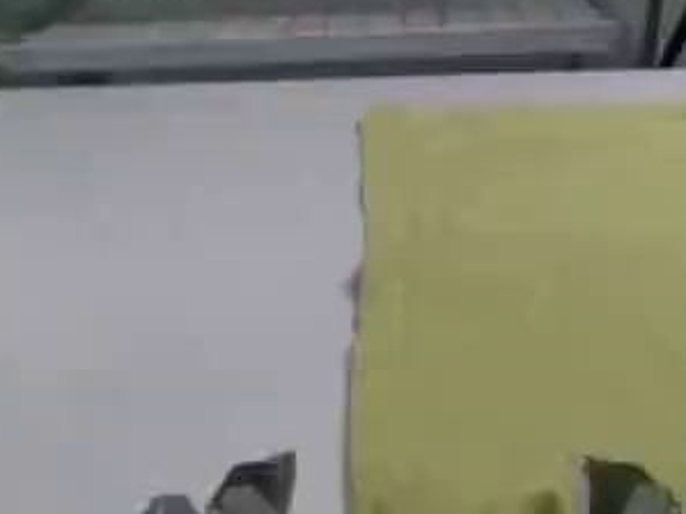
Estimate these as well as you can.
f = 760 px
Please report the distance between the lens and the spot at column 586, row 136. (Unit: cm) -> 50.8 cm
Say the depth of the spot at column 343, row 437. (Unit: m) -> 0.266 m
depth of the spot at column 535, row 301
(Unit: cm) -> 33.2 cm
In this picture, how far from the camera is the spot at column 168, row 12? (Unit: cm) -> 127.2 cm
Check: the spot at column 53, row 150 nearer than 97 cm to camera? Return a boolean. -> True
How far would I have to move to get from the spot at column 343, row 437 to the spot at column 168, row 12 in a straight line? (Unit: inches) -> 45.0 in
